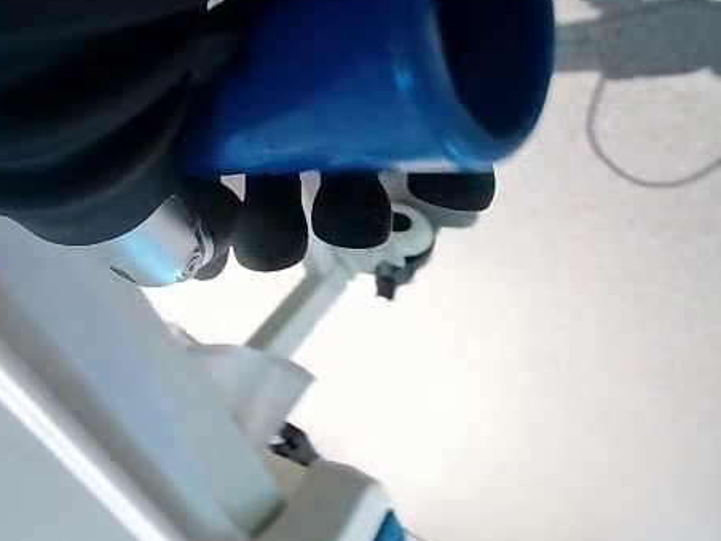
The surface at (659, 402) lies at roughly 70 cm from the camera.
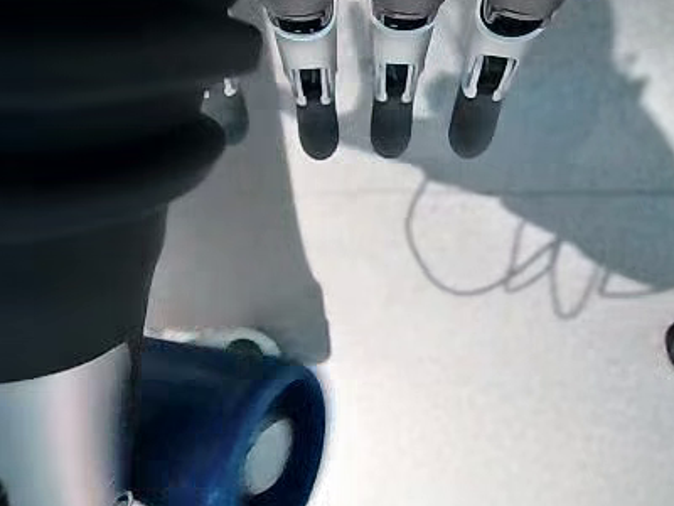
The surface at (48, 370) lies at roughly 8 cm from the camera.
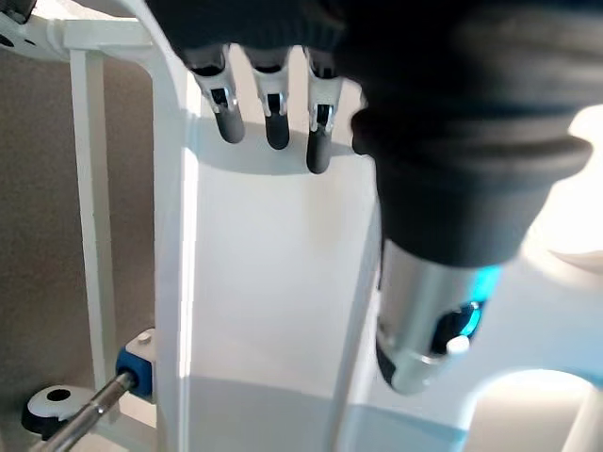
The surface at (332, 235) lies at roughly 19 cm from the camera.
